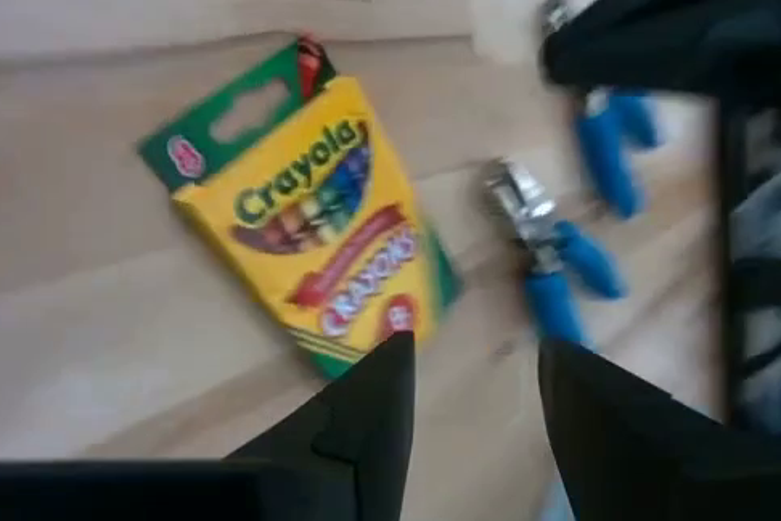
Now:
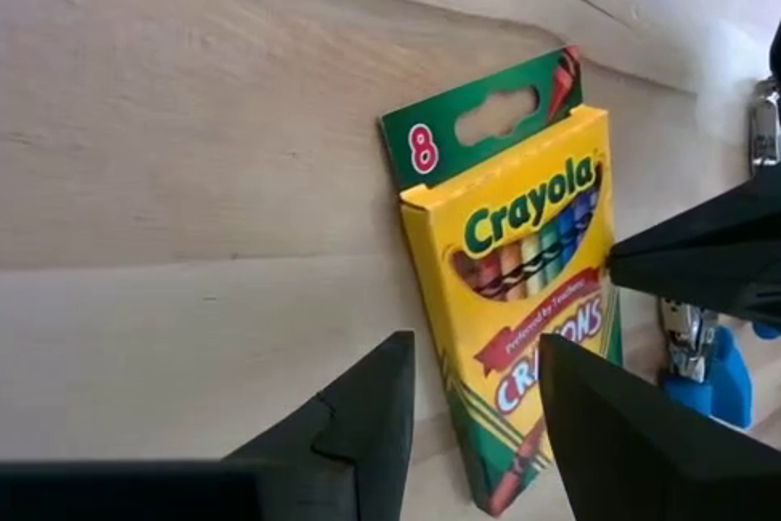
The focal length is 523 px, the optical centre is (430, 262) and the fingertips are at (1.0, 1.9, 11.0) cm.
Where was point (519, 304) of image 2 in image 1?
[317, 252]
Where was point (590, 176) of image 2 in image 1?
[353, 134]
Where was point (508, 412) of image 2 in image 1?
[340, 336]
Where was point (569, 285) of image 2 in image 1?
[368, 224]
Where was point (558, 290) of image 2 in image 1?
[356, 231]
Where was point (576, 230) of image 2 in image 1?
[354, 181]
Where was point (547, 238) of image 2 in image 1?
[326, 194]
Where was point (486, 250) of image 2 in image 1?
[262, 219]
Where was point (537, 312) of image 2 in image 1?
[340, 253]
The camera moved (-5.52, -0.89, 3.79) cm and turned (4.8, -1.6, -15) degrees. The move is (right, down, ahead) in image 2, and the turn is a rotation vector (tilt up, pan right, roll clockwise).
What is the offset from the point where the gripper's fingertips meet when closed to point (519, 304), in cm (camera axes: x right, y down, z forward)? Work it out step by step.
Match in image 1: (317, 252)
Lens distortion: small
Corrected for the turn = (317, 252) rotated by (-4.8, 1.6, 15) degrees = (333, 268)
Disparity in x = 333 - 519 = -186 px
Pixels from centre = 333 - 430 = -97 px
Depth = (focal length × move right - pixels from centre × move ahead) / disparity = (523 × (-5.52) - (-97) × 3.79) / (-186) = (-2886.96 - (-367.63)) / (-186) = -2519.33 / (-186) = 13.5 cm
Right of the camera = (x - centre x) × depth / focal length = (519 - 430) × 13.5 / 523 = 2.3 cm
Down from the camera = (y - centre y) × depth / focal length = (304 - 262) × 13.5 / 523 = 1.1 cm
From the fingertips = (right, down, depth) - fingertips = (2.3, 1.1, 13.5) - (1.0, 1.9, 11.0) = (1.3, -0.8, 2.5) cm
Between the fingers? no
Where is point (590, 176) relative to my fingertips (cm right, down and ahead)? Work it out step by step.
Match in image 1: (353, 134)
Lens distortion: small
Corrected for the turn = (353, 134) rotated by (-4.8, 1.6, 15) degrees = (398, 166)
Disparity in x = 398 - 590 = -192 px
Pixels from centre = 398 - 430 = -32 px
Depth = (focal length × move right - pixels from centre × move ahead) / disparity = (523 × (-5.52) - (-32) × 3.79) / (-192) = (-2886.96 - (-121.28)) / (-192) = -2765.68 / (-192) = 14.4 cm
Right of the camera = (x - centre x) × depth / focal length = (590 - 430) × 14.4 / 523 = 4.4 cm
Down from the camera = (y - centre y) × depth / focal length = (176 - 262) × 14.4 / 523 = -2.4 cm
From the fingertips = (right, down, depth) - fingertips = (4.4, -2.4, 14.4) - (1.0, 1.9, 11.0) = (3.4, -4.3, 3.4) cm
Between the fingers? no
